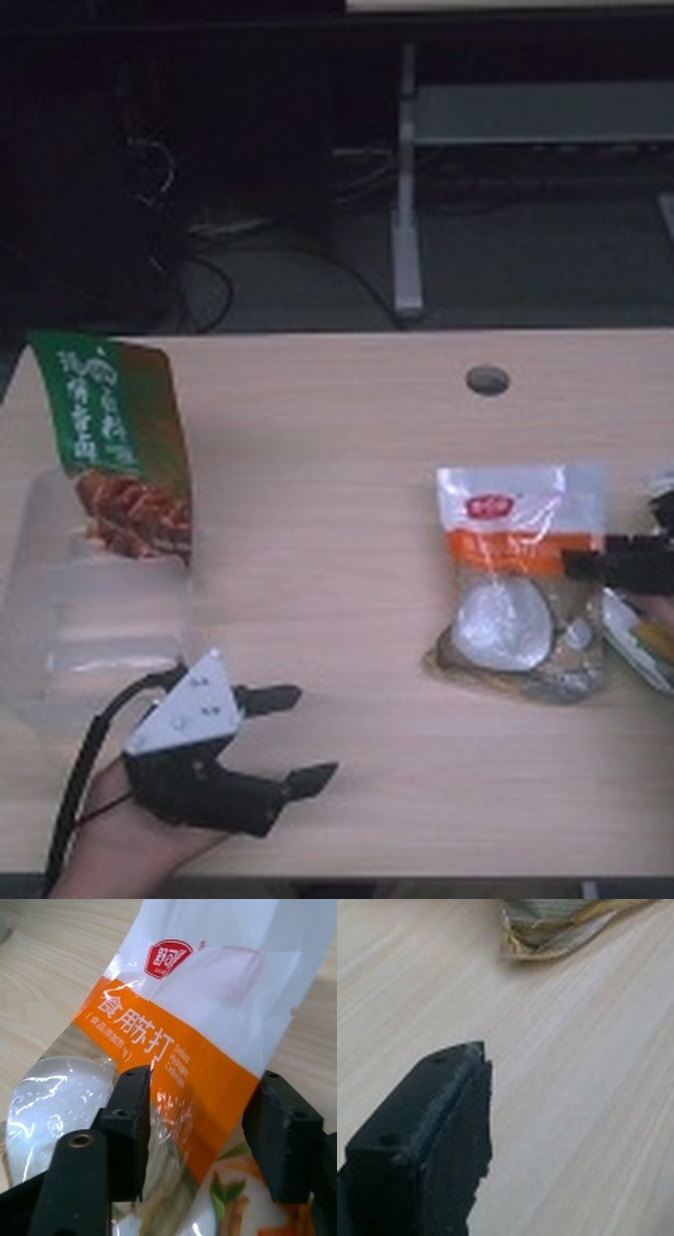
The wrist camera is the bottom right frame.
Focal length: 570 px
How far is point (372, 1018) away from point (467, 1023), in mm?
35 mm.
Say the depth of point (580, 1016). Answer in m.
0.220 m.
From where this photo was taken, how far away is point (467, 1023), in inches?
8.7 in.
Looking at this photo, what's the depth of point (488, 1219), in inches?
6.7 in.
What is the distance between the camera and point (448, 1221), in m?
0.081 m.
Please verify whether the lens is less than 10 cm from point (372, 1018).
No.
